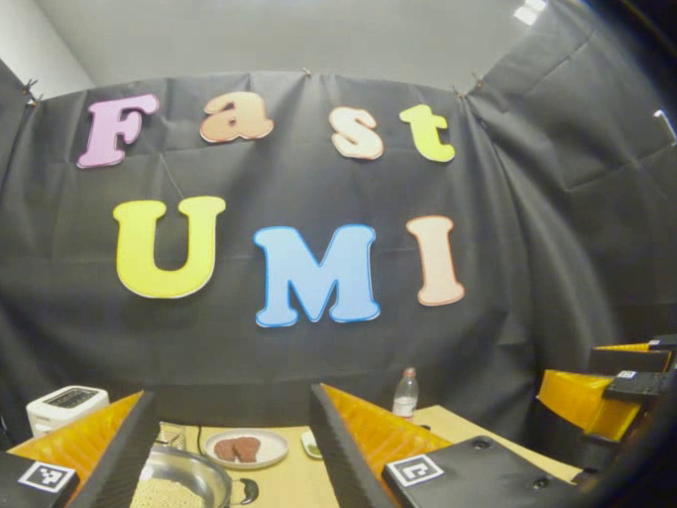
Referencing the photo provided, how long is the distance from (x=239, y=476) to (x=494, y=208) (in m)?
1.200

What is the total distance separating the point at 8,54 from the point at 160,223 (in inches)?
92.22

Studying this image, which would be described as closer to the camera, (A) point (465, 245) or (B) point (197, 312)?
(B) point (197, 312)

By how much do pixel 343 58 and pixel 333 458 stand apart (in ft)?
10.022

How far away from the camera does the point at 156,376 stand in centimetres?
67.3

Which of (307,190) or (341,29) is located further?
(341,29)

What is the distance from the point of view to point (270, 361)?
76.9 centimetres

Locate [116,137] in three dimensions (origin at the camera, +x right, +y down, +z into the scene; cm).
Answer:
(-64.8, -42.7, 73.6)

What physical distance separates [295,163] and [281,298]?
1.461 feet

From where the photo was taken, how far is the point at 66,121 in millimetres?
683

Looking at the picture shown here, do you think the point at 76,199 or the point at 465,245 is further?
the point at 465,245

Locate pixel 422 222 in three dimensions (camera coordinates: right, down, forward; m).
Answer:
(0.272, -0.107, 0.976)

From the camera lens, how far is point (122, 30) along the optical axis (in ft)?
5.382

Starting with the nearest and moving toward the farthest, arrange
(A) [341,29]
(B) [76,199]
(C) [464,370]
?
(B) [76,199], (C) [464,370], (A) [341,29]

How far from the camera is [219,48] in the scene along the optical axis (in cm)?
213.9

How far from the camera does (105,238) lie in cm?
68.2

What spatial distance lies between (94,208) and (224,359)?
608 millimetres

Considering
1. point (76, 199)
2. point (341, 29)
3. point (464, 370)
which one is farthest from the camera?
point (341, 29)

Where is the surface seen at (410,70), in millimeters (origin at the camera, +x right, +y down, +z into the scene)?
(850, -1855, 2464)

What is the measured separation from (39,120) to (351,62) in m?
2.561

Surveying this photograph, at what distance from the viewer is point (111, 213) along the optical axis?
697 millimetres

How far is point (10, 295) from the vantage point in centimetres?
53.9

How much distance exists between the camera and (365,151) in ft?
3.266
